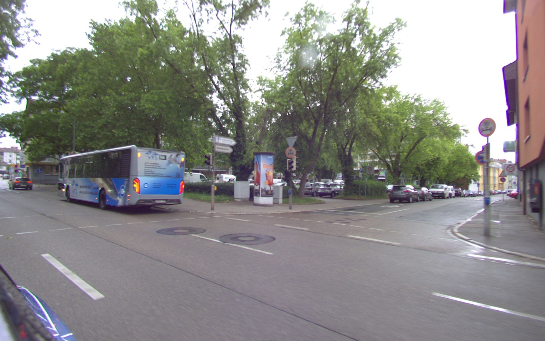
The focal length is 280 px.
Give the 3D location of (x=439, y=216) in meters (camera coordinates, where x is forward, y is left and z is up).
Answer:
(15.08, -9.11, -2.43)

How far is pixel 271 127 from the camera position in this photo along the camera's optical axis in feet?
83.8

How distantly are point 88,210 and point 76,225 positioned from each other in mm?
5404

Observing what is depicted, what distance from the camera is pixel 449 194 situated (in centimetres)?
3991

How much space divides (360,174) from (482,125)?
20.2m

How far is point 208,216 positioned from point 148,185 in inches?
113

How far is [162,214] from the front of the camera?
1285cm

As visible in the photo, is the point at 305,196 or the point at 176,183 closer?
the point at 176,183

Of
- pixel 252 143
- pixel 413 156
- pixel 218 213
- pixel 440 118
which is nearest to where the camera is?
pixel 218 213

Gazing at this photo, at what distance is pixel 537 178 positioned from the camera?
1233cm

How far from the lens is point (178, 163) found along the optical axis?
1285cm

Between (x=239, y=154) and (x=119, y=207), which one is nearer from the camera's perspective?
(x=119, y=207)

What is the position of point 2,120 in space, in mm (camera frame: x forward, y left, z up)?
(36135, 33920, 6089)

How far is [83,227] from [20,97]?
41.3m

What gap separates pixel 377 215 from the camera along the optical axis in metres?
14.5

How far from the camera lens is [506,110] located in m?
30.2

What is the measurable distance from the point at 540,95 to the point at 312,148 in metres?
16.1

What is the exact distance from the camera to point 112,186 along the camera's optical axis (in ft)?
43.0

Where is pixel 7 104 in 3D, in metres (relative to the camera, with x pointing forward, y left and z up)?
(17.15, 15.81, 3.79)

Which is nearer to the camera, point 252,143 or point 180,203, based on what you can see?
point 180,203

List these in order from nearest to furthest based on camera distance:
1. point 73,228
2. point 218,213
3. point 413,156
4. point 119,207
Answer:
point 73,228 → point 119,207 → point 218,213 → point 413,156

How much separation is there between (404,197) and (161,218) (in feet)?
71.5

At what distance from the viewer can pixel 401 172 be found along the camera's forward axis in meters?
41.2
